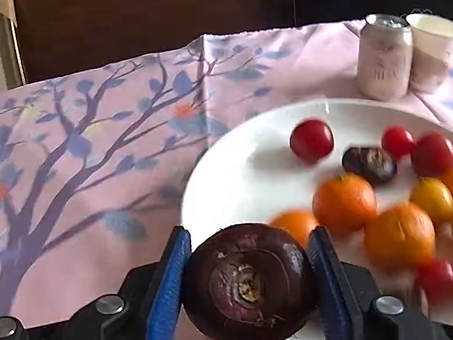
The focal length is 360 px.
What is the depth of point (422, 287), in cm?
19.0
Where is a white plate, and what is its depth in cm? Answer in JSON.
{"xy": [248, 177], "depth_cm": 30.3}
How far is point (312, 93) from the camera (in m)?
0.43
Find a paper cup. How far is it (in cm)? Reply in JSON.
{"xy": [437, 36], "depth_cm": 36.4}
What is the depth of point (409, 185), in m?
0.29
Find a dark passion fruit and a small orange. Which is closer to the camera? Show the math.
Dark passion fruit: pixel (248, 287), depth ≈ 10.0 cm
Small orange: pixel (342, 202), depth ≈ 23.6 cm
Depths: 10.0 < 23.6
Closer to the camera: dark passion fruit
